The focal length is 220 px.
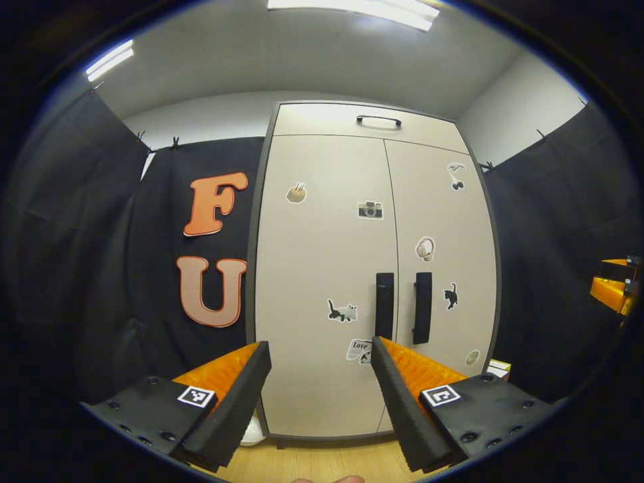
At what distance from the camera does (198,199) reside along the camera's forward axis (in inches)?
32.98

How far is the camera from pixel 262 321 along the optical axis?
33.9 cm

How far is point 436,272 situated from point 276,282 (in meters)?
0.29

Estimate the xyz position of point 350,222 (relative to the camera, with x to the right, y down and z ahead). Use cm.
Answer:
(5.1, -3.9, 37.9)

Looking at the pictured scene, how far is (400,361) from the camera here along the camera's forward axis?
0.10 metres

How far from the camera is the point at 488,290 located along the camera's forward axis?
1.112 feet

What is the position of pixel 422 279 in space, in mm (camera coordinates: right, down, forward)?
(162, 68, 312)

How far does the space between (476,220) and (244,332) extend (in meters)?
0.87

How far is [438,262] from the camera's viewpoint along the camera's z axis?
1.165 ft

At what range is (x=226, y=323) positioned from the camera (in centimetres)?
74.3

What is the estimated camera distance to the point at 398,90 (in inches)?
68.91

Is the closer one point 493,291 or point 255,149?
point 493,291

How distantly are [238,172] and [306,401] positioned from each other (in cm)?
100.5

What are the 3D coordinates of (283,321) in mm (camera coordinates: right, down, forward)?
(-66, 156, 340)

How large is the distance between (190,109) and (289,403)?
9.631 feet

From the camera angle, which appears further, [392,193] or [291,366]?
[392,193]

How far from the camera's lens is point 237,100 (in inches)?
69.34

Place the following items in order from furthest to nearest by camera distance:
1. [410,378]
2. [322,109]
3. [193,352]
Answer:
[193,352] > [322,109] > [410,378]

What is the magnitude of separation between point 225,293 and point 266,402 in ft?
1.79

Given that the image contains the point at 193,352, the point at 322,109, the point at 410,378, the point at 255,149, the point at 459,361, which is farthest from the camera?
the point at 255,149

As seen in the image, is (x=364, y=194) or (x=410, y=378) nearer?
(x=410, y=378)

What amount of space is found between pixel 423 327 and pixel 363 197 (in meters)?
0.28

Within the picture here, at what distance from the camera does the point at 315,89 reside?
75.97 inches
